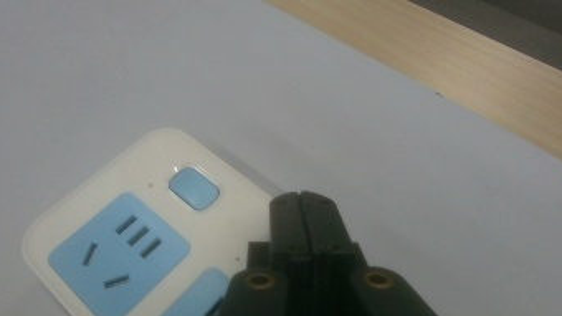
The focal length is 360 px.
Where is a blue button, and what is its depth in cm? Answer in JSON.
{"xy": [190, 186], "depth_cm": 12.9}
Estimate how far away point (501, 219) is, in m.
0.16
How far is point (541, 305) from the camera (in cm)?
14.0
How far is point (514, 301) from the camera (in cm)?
14.0
